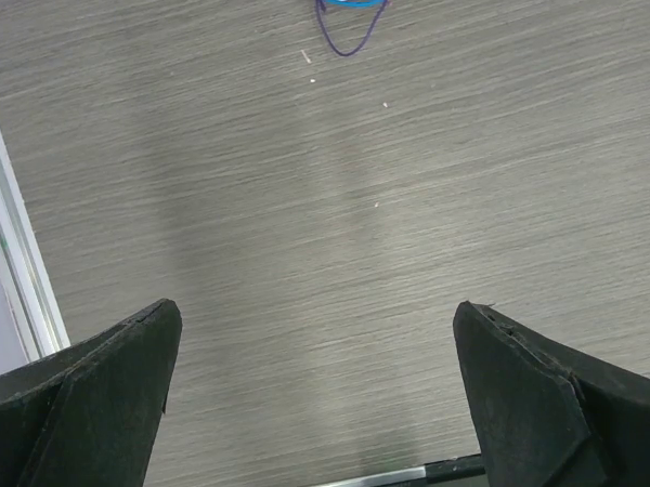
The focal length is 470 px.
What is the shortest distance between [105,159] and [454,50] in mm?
273

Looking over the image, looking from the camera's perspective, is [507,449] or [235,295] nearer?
[507,449]

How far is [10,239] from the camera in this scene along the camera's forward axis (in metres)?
0.382

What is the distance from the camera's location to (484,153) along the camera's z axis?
343mm

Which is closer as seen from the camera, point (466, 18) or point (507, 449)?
point (507, 449)

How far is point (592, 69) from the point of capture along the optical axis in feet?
1.082

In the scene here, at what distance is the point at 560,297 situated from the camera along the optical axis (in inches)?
13.98

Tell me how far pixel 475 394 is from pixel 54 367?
0.334 ft

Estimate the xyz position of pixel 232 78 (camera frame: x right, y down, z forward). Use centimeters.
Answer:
(-6.8, -12.2, 34.7)

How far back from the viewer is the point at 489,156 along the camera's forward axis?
34.3 centimetres

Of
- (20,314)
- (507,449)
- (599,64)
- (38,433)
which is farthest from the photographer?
(20,314)

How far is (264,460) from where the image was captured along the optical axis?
0.392 meters

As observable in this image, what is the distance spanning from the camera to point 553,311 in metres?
0.357

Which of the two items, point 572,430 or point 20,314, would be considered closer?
point 572,430

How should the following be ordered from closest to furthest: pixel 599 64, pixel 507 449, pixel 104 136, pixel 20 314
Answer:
pixel 507 449 < pixel 599 64 < pixel 104 136 < pixel 20 314

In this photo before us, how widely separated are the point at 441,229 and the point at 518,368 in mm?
261

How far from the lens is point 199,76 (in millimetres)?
349

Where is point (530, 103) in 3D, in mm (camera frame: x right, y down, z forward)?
(148, -101, 336)

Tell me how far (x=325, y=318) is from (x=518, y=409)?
10.79 inches

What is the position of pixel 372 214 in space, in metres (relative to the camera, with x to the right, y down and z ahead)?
(0.036, -0.022, 0.355)

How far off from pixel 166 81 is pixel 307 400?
0.272 m

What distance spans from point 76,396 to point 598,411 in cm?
8.9

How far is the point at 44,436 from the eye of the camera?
0.075 meters
